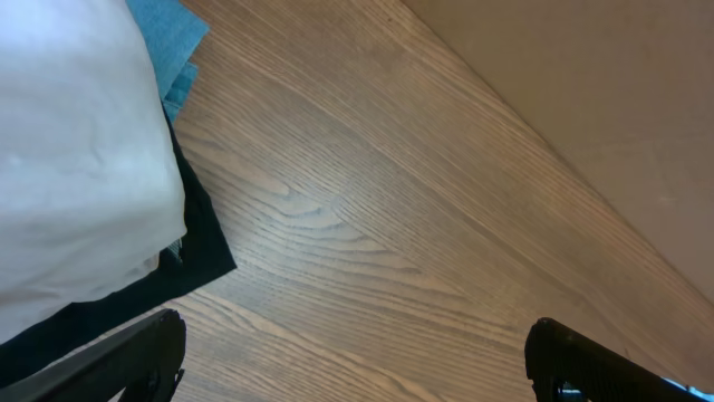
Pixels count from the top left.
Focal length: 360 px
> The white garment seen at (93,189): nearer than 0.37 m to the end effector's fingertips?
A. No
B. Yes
B. Yes
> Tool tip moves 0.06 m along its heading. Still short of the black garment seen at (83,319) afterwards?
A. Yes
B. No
A. Yes
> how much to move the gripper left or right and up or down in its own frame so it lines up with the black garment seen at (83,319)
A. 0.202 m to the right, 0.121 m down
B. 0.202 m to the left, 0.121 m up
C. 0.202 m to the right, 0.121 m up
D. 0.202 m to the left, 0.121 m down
D. 0.202 m to the left, 0.121 m down
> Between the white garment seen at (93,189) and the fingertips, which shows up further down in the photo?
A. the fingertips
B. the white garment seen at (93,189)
A. the fingertips
